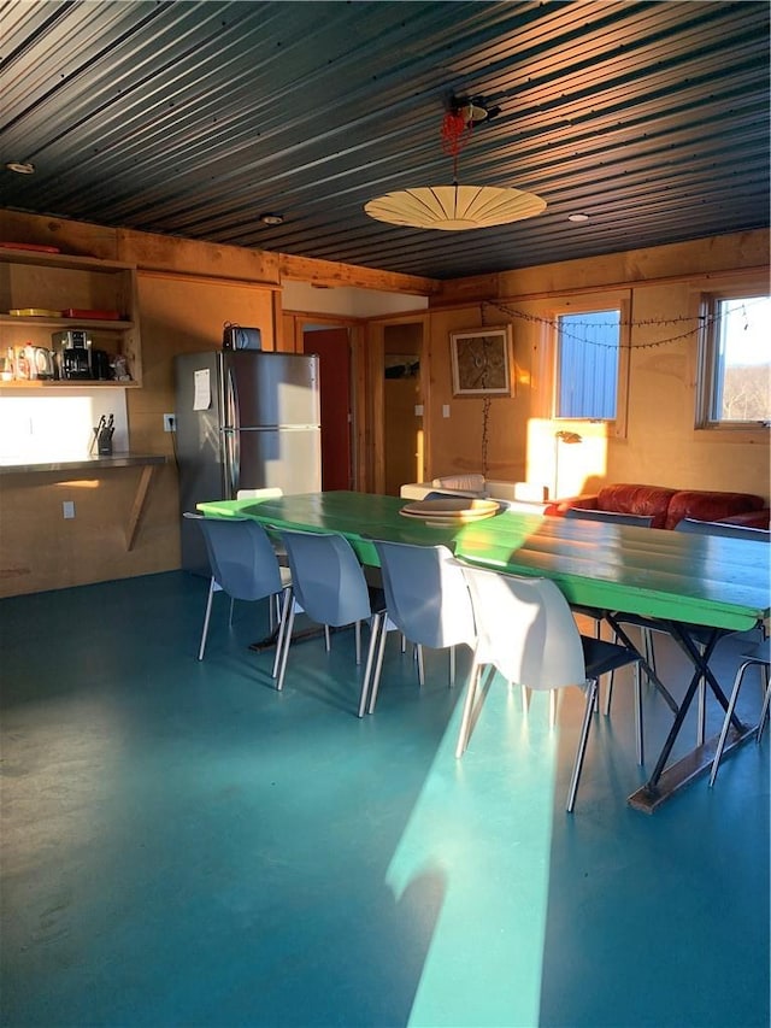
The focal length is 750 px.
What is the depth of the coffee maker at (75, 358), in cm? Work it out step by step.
Edges: (72, 329), (72, 380)
True span ≈ 34.1 cm
Span in the image = 380 - 329 = 51 px
Distance = focal length * true span / span in the image = 750 * 34.1 / 51 = 501.5 cm
